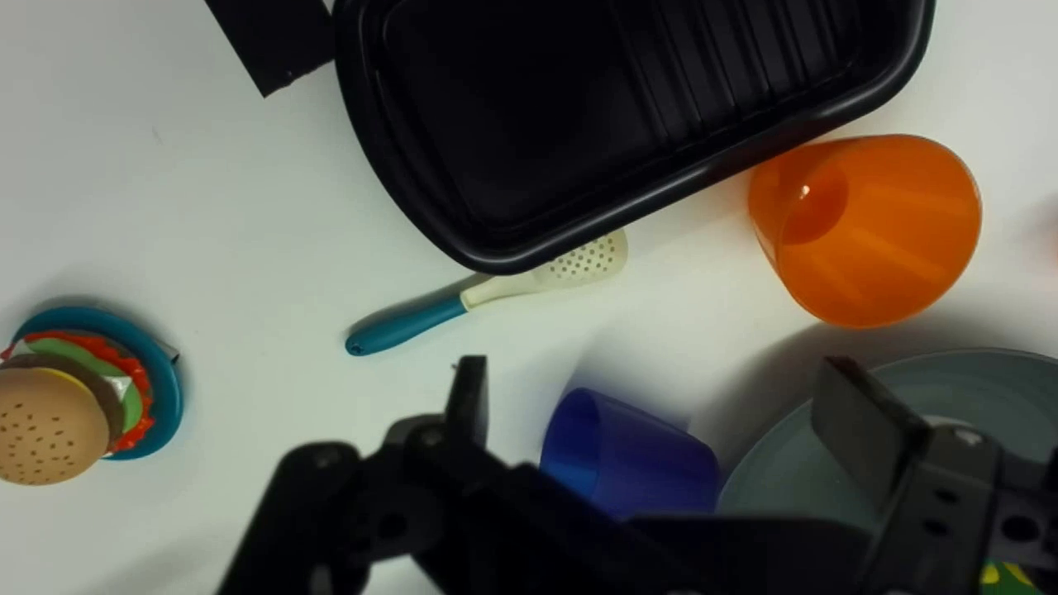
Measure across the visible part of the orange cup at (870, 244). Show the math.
True span ≈ 7.9 cm
Endpoints: (853, 138), (884, 326)
Apparent span = √((884 - 853)² + (326 - 138)²) = 191 px
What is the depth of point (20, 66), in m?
0.292
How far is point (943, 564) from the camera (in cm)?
7.6
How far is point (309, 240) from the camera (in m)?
0.320
